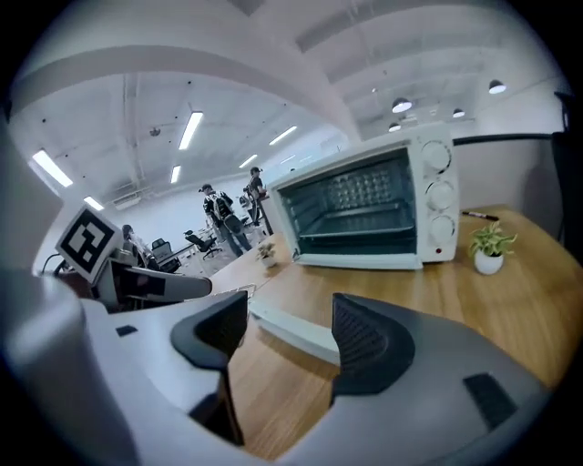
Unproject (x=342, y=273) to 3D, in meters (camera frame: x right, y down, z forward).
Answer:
(0.129, 0.112, 0.318)

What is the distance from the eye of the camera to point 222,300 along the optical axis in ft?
0.220

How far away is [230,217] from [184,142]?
1.924 meters

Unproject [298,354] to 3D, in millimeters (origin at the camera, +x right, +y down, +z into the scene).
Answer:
(12, 198, 169)

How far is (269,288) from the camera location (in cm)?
36.3

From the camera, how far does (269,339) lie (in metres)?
0.211

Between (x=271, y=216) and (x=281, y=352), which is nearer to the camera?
(x=281, y=352)

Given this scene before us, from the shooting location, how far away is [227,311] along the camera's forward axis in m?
0.062

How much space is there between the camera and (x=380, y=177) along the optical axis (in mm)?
398

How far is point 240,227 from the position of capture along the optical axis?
2.671m

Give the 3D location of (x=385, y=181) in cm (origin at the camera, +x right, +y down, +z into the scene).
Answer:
(31.7, -15.6, 39.2)

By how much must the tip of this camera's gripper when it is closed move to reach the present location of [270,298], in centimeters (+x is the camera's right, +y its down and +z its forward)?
(-4.6, 12.5, 21.8)

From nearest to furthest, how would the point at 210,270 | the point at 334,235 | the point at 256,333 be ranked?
1. the point at 256,333
2. the point at 334,235
3. the point at 210,270

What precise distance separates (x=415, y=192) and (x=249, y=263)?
1.956ft

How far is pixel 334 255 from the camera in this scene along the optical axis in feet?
1.158

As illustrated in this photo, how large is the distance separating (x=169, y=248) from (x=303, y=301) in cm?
340.1

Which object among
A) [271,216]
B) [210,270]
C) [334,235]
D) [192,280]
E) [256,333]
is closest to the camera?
[192,280]

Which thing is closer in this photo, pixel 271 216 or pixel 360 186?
pixel 360 186

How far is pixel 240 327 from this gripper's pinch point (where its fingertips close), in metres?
0.043

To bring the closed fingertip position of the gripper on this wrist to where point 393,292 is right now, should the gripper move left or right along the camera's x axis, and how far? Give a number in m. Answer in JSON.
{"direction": "right", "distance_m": 0.200}

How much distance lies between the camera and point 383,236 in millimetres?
289

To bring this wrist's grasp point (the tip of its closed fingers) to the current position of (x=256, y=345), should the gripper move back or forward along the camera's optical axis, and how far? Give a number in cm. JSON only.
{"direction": "forward", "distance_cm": 9.6}

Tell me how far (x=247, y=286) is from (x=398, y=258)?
42.0 centimetres

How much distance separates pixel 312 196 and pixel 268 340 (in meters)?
0.467

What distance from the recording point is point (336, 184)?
19.63 inches

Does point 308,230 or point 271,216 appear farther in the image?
point 271,216
